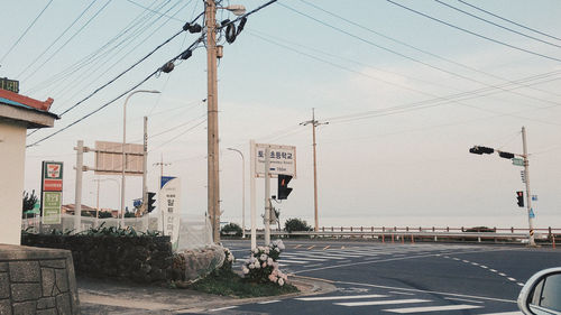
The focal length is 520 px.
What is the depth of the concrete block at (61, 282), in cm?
873.4
